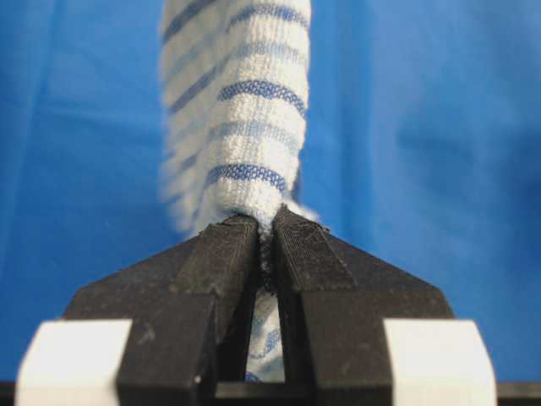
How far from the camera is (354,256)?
11.1 centimetres

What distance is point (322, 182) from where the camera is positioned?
18.91 inches

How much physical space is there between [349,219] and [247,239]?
0.352 meters

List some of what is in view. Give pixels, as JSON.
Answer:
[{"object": "towel", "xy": [249, 111]}]

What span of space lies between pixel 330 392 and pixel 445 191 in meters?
0.440

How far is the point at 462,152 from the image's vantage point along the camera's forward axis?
1.647 ft

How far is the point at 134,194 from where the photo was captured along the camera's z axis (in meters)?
0.458

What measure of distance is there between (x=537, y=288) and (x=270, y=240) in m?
0.392

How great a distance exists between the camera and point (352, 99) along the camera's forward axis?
0.514 meters

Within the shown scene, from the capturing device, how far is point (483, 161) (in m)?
0.500

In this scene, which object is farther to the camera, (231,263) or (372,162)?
(372,162)

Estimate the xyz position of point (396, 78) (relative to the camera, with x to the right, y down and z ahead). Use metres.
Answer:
(0.132, -0.118, 0.527)

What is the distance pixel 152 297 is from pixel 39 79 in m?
0.462

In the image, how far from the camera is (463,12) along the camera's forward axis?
566 mm

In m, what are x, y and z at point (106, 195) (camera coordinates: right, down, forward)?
(-0.131, -0.003, 0.456)

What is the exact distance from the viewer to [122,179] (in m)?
0.463

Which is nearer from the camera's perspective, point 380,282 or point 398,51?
point 380,282

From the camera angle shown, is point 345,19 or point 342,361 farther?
point 345,19
